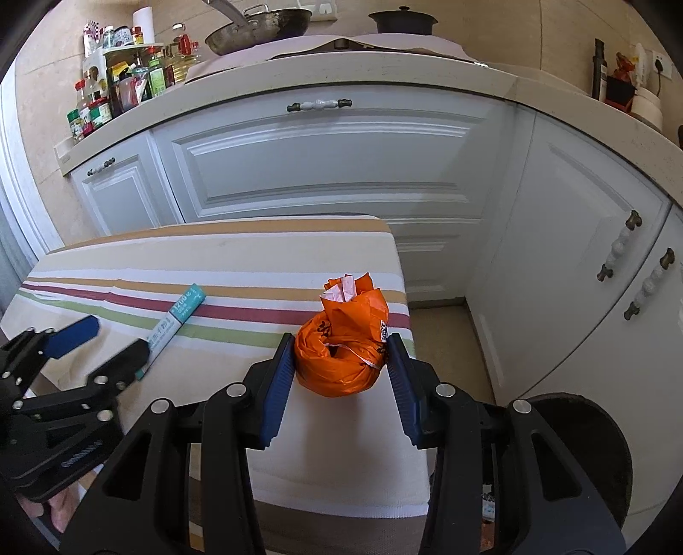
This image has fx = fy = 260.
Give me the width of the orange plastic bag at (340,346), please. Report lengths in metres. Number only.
0.037
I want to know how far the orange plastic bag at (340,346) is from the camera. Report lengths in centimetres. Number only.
10.4
